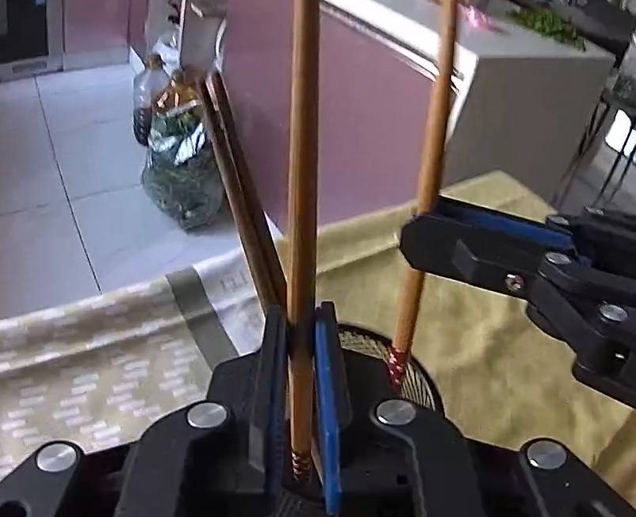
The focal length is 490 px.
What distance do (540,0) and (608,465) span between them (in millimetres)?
2279

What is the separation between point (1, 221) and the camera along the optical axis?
1297 millimetres

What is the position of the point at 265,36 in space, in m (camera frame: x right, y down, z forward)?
(-0.131, -0.556, 1.134)

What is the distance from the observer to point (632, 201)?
9.631ft

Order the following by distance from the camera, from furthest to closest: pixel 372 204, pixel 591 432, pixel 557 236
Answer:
pixel 372 204 → pixel 591 432 → pixel 557 236

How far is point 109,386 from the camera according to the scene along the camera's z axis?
0.288m

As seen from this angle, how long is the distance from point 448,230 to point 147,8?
218.2 cm

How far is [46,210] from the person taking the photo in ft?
4.539

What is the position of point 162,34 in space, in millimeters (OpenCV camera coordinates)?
(-632, -896, 1757)

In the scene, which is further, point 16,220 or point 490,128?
point 16,220

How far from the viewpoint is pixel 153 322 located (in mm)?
330

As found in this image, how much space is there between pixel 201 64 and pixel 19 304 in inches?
42.40

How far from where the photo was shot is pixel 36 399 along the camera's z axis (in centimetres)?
26.5

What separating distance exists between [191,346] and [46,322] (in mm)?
103

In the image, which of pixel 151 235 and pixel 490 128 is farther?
pixel 151 235

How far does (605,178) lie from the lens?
290.6 cm

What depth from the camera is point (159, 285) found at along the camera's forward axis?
1.135ft

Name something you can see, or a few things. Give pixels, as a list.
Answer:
- black mesh holder (403,377)
